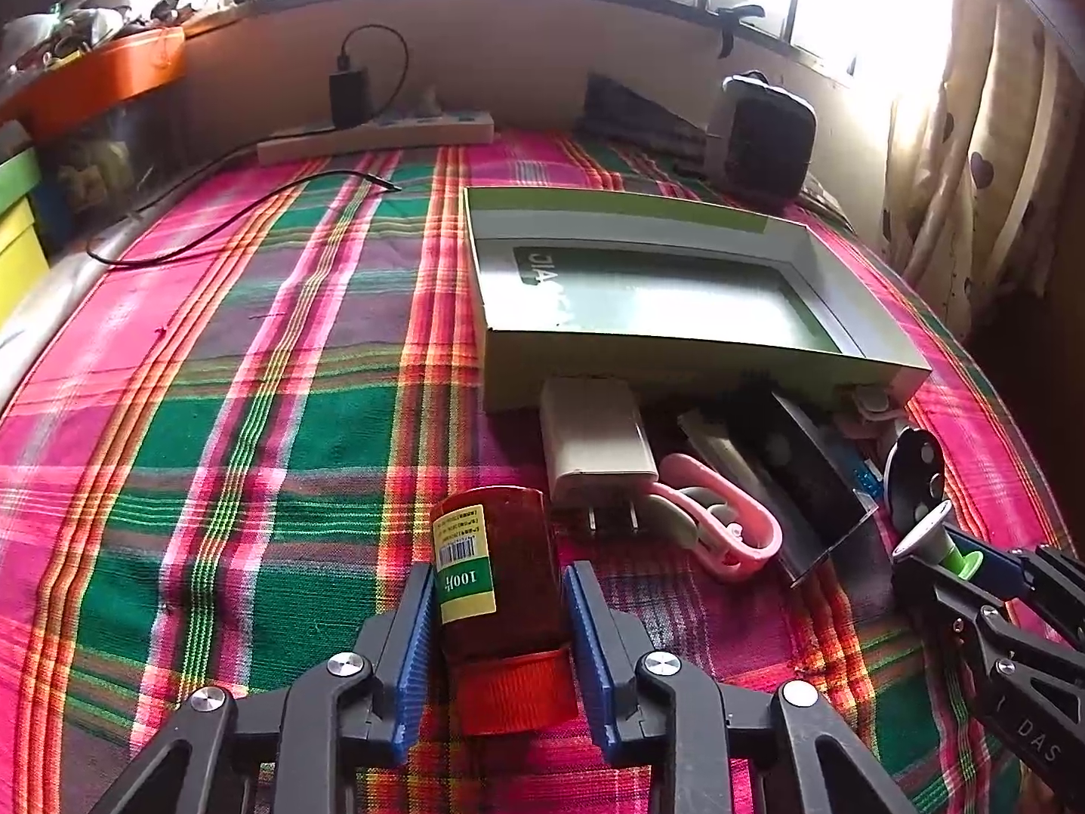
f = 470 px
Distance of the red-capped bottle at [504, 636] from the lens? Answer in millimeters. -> roughly 97 mm
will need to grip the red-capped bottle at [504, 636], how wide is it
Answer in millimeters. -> roughly 29 mm
